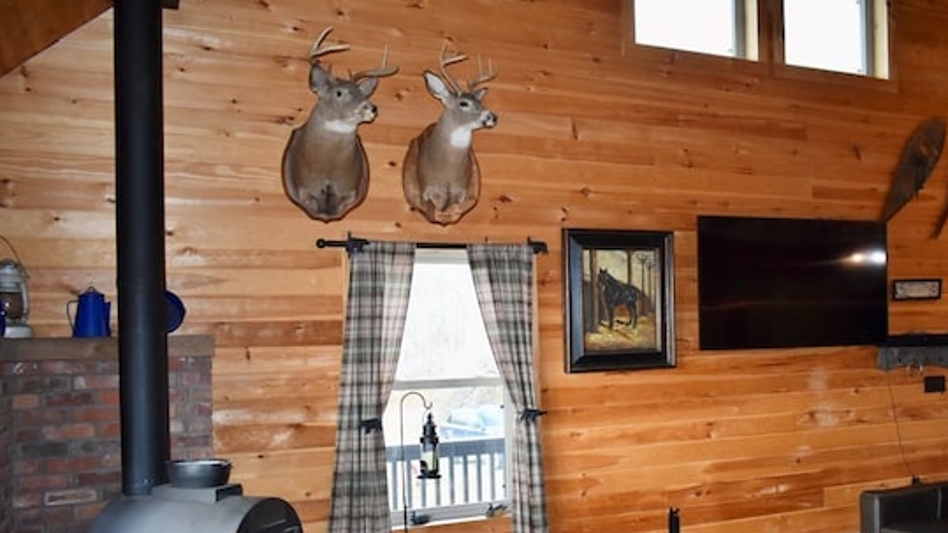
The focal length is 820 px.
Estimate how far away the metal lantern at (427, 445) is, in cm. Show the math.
Edge pixels: (428, 411), (428, 479)
Physical size ≈ 35.1 cm
Size in the image = 479 - 411 = 68 px
Depth = focal length * physical size / size in the image = 820 * 35.1 / 68 = 423.3 cm
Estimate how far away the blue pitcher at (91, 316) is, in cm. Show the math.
Edge pixels: (91, 287), (91, 338)
Physical size ≈ 22.6 cm
Size in the image = 338 - 287 = 51 px
Depth = focal length * physical size / size in the image = 820 * 22.6 / 51 = 363.4 cm
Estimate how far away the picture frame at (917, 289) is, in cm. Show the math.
Edge pixels: (891, 290), (942, 289)
Physical size ≈ 35.6 cm
Size in the image = sqrt((942 - 891)^2 + (290 - 289)^2) = 51 px
Depth = focal length * physical size / size in the image = 820 * 35.6 / 51 = 572.4 cm
